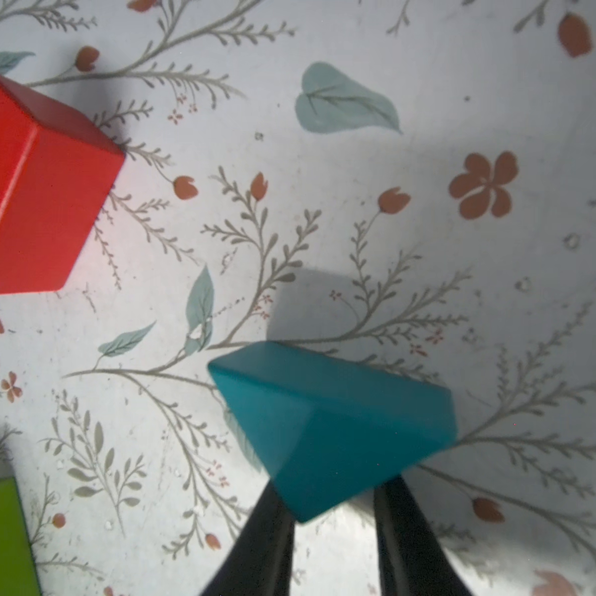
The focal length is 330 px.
Question: Calculate the tool-frame translation, excluding approach, that aligns the gripper with the red wooden brick.
Answer: Left 9.2 centimetres, then up 7.5 centimetres

Question: Please estimate how far the red wooden brick lies ahead of the gripper tips along its pointing axis.
Answer: ~4.2 centimetres

